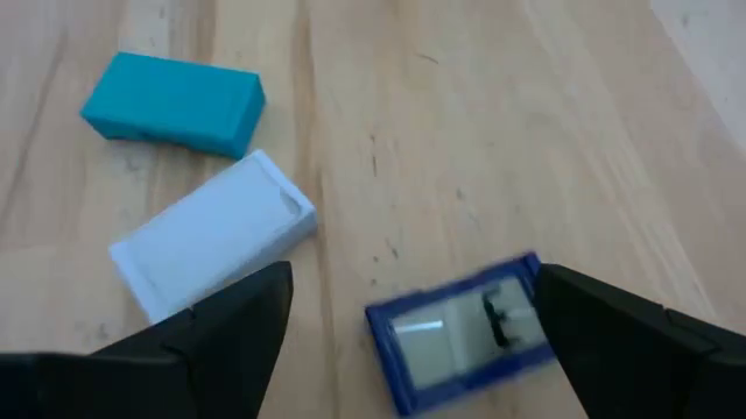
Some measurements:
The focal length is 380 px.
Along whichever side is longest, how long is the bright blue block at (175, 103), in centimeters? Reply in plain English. The longest measurement of the bright blue block at (175, 103) is around 6.4 cm.
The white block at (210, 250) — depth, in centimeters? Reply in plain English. Along the camera's viewing axis, the white block at (210, 250) is 12.1 cm out.
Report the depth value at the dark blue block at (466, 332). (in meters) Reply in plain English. Seen from the camera, the dark blue block at (466, 332) lies at a depth of 0.117 m.
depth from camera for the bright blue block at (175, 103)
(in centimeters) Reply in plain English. The range from the camera to the bright blue block at (175, 103) is 14.5 cm.
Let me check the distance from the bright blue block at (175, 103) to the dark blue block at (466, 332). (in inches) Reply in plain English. Between the bright blue block at (175, 103) and the dark blue block at (466, 332), the distance is 5.3 in.
